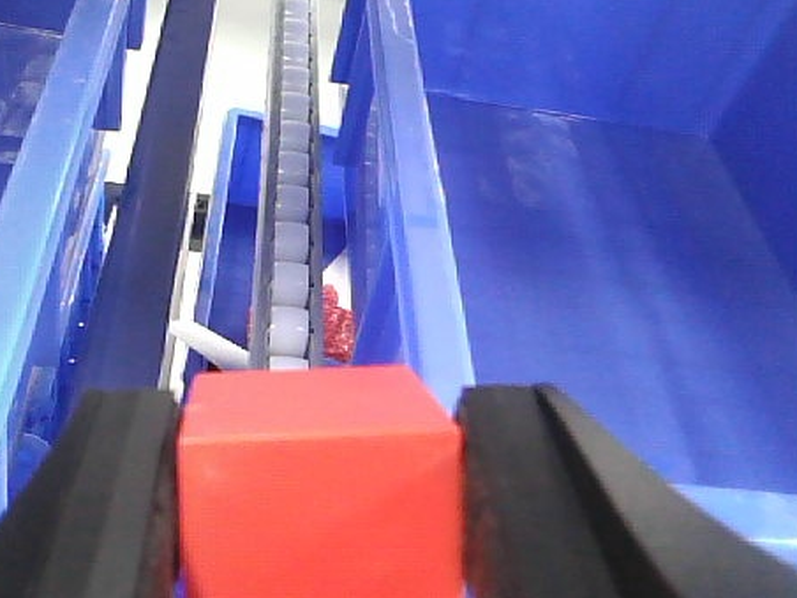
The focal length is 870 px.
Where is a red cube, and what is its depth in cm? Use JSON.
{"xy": [320, 475], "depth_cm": 9.6}
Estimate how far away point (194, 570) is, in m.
0.099
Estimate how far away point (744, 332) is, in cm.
56.3
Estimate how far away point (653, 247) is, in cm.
61.0
